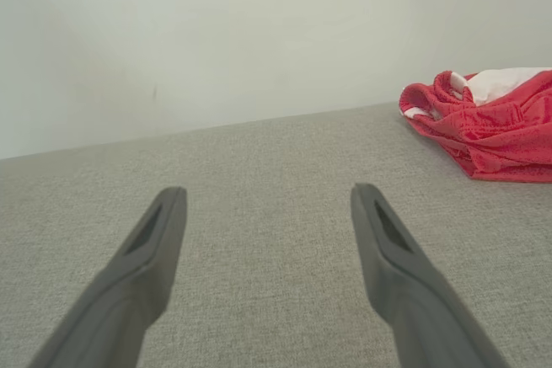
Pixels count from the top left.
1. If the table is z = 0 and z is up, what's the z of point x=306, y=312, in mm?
0
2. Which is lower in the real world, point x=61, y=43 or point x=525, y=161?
point x=525, y=161
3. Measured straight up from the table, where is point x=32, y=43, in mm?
57
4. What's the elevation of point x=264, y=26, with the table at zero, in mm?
42
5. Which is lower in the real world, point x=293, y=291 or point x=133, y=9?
point x=293, y=291
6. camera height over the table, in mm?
166
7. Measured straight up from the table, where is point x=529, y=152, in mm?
24
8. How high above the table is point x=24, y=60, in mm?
37
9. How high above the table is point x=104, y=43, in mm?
45
